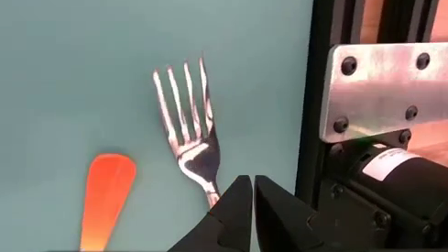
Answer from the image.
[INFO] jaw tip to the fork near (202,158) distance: 5.3 centimeters
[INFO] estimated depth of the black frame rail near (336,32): 14.6 centimeters
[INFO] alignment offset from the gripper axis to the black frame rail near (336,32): right by 4.2 centimeters, then up by 5.4 centimeters
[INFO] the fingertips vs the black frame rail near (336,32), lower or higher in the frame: lower
